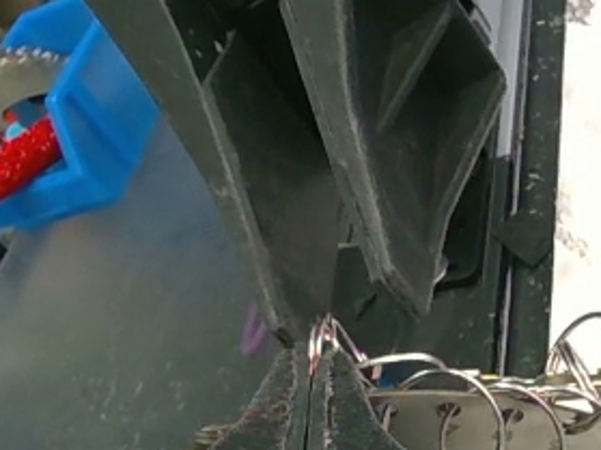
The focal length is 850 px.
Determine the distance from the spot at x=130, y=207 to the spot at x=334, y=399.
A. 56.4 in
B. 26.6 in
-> B
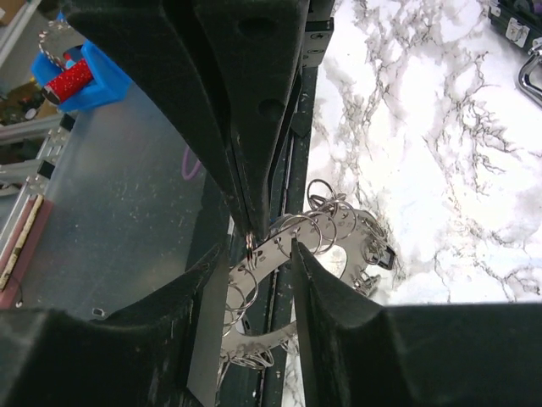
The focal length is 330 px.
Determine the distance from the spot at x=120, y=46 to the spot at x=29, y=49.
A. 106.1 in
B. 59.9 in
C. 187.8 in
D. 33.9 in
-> A
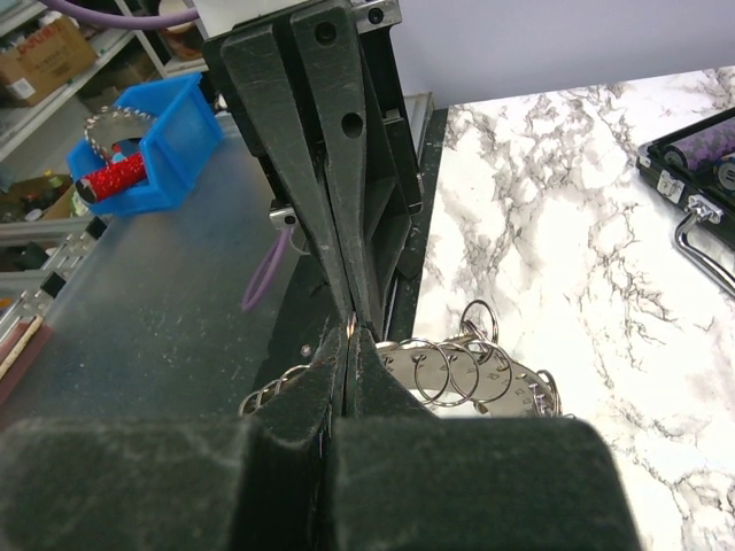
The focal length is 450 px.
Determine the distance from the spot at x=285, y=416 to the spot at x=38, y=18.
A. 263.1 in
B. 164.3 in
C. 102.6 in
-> C
